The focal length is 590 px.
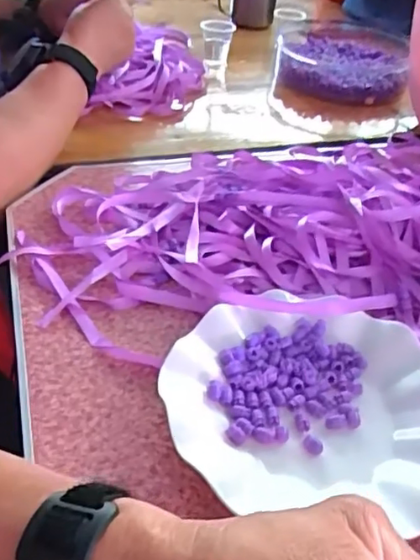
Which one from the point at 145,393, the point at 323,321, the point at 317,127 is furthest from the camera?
the point at 317,127

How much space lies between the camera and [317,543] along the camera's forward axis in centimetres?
21.5

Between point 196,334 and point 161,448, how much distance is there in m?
0.08

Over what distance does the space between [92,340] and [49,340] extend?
0.03m

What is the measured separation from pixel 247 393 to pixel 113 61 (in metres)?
0.45

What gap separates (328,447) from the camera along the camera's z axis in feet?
1.17

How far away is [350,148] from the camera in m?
0.66

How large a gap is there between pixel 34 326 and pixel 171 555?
238 mm

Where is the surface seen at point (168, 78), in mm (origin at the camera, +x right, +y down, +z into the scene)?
(-52, -252, 732)

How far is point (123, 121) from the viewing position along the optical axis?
69.4 centimetres

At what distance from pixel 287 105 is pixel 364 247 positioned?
15.69 inches

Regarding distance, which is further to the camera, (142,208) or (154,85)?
(154,85)

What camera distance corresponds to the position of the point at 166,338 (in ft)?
1.39

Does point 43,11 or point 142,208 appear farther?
point 43,11

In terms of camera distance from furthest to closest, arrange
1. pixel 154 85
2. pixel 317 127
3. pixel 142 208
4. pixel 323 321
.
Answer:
pixel 317 127
pixel 154 85
pixel 142 208
pixel 323 321

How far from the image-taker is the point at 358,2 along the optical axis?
1128mm

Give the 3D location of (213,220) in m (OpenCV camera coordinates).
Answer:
(0.003, -0.052, 0.511)

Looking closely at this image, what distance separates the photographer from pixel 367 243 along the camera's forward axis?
48.3 cm

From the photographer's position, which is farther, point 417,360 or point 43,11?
point 43,11

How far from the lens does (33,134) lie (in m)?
0.54

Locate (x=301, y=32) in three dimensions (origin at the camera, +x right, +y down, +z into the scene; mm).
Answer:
(149, -402, 953)

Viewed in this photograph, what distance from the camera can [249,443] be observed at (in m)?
0.35

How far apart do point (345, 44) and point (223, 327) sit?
694 millimetres
